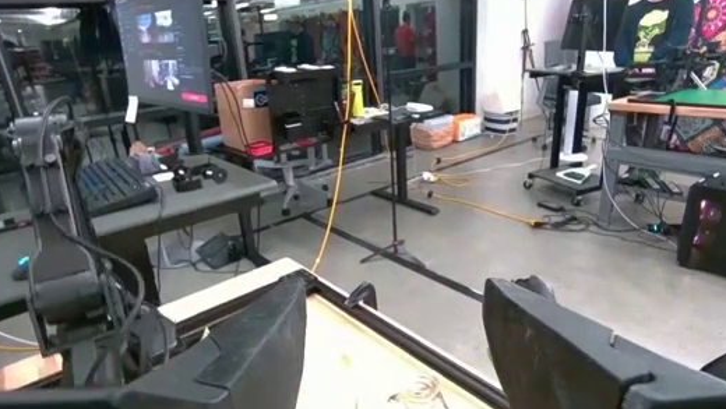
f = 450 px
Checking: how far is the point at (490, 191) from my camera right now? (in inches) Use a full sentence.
The depth of the point at (490, 191) is 152.2 inches.

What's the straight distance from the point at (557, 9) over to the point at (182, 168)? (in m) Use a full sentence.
The estimated distance from the point at (182, 168) to the point at (557, 9) is 4.957 metres.

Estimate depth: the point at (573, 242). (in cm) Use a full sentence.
The camera sees the point at (573, 242) at a depth of 291.7 centimetres.

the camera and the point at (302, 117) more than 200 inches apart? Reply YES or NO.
NO.

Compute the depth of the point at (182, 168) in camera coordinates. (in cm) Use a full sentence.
The distance from the camera to the point at (182, 168) is 130.0 centimetres.

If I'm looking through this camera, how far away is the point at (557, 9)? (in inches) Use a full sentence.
The distance from the camera to the point at (557, 9) is 196.0 inches.

